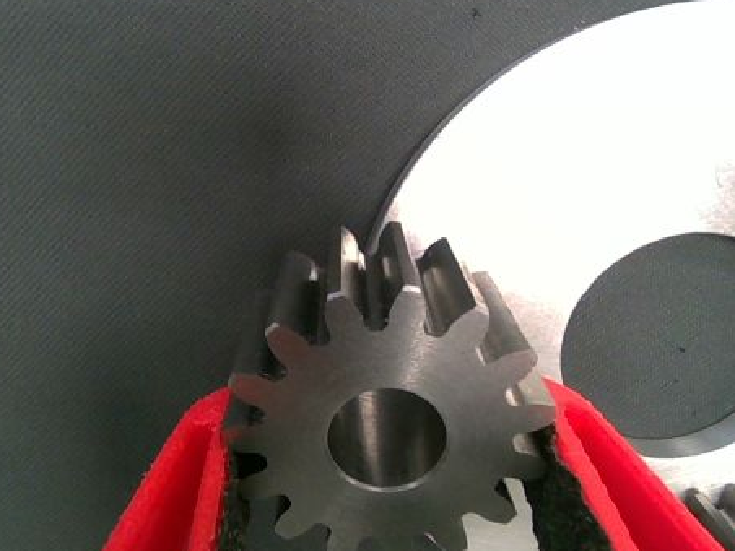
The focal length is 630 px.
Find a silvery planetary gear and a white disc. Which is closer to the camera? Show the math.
Silvery planetary gear: pixel (386, 434), depth ≈ 8.8 cm
White disc: pixel (612, 156), depth ≈ 11.9 cm
Comparison: 8.8 < 11.9
Closer: silvery planetary gear
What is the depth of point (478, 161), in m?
0.120
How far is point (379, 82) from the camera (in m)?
0.123
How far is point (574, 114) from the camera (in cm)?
11.7
